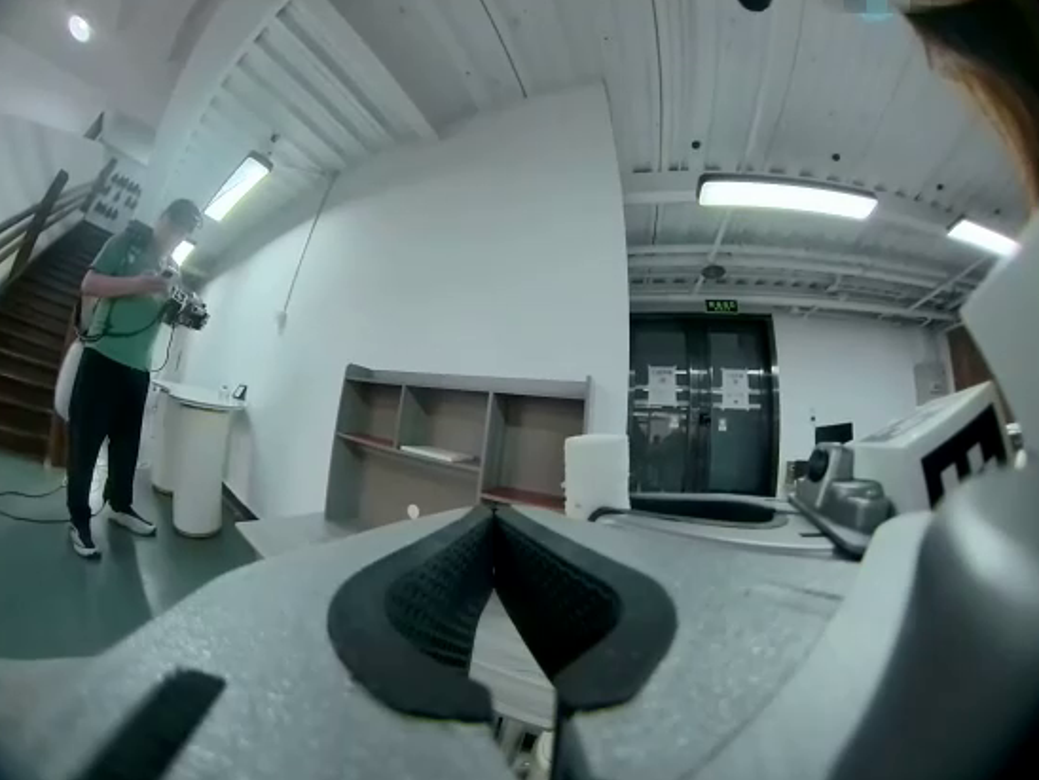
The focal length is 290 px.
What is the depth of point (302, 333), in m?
1.458
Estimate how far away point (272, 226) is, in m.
2.177
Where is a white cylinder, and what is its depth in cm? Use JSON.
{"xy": [594, 460], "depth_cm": 12.5}
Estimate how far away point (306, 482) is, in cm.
119.2
